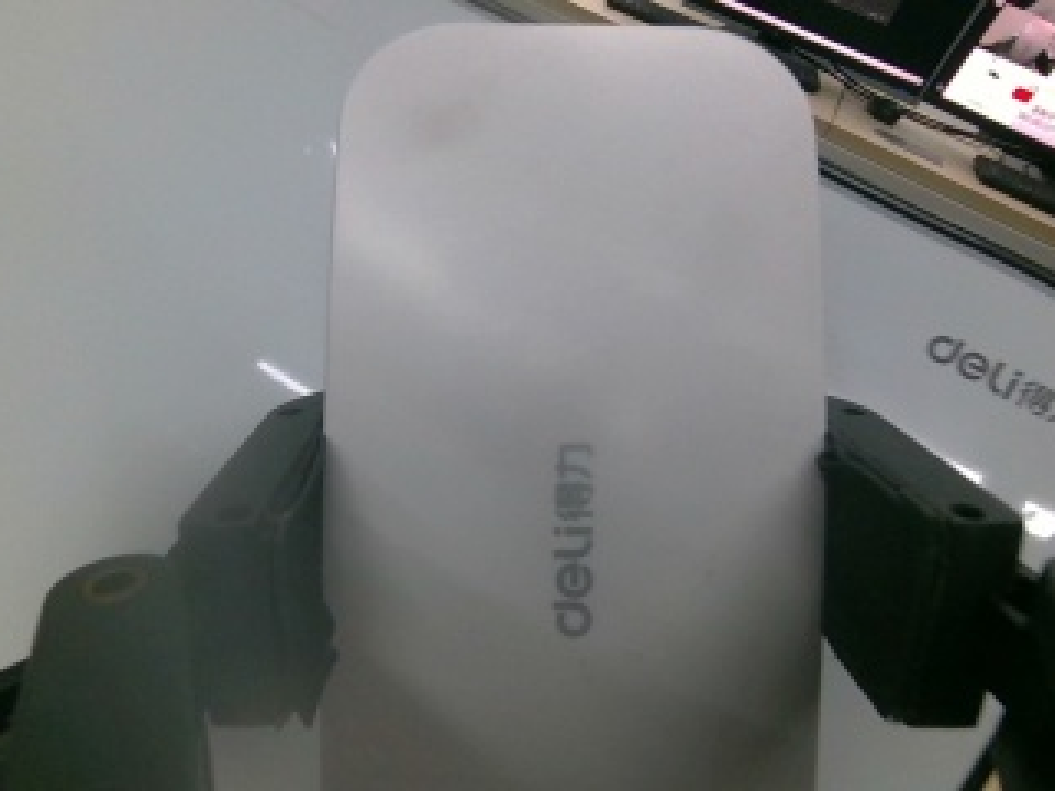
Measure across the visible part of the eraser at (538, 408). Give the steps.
True size ≈ 5.9 cm
Opposite edges: (328, 406), (822, 411)
Apparent size = √((822 − 328)² + (411 − 406)²) = 494 px
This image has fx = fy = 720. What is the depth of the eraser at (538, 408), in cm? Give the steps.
Distance = focal length × true size / apparent size = 720 × 5.9 / 494 = 8.6 cm
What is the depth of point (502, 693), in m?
0.084
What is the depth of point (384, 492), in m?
0.085
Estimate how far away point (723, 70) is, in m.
0.089
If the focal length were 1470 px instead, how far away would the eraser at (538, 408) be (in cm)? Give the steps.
Distance = focal length × true size / apparent size = 1470 × 5.9 / 494 = 17.6 cm
